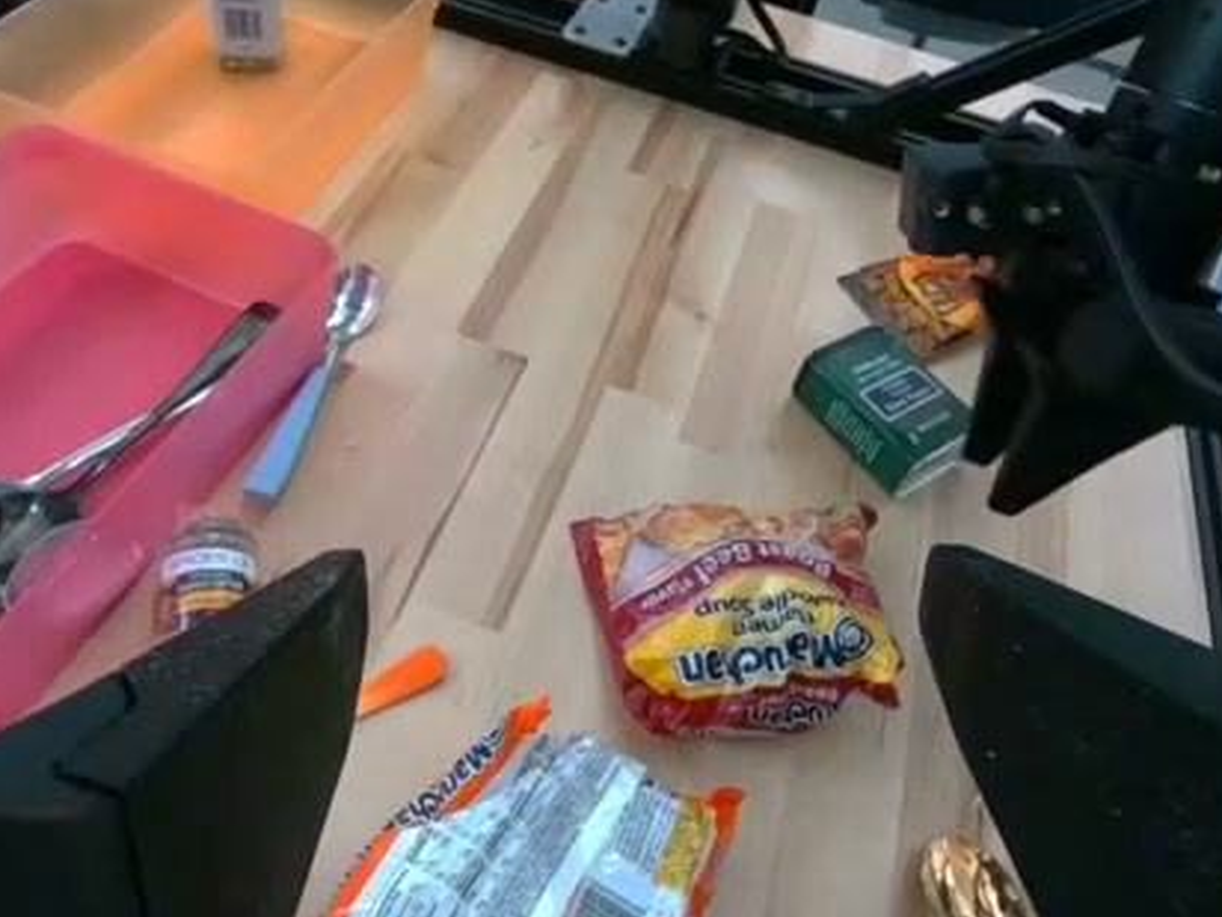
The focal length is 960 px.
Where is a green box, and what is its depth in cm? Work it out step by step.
Pixel: (870, 393)
Edges: (826, 347), (946, 467)
Size in the image = sqrt((946 - 826)^2 + (467 - 347)^2) = 170 px
Actual size ≈ 8.5 cm
Depth = focal length * actual size / size in the image = 960 * 8.5 / 170 = 48.0 cm
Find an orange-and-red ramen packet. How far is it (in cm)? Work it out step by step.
Pixel: (734, 597)
Edges: (600, 622), (878, 614)
Size in the image = sqrt((878 - 600)^2 + (622 - 614)^2) = 278 px
Actual size ≈ 11.4 cm
Depth = focal length * actual size / size in the image = 960 * 11.4 / 278 = 39.4 cm
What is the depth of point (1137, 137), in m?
0.32
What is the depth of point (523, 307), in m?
0.54
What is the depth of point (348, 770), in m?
0.37
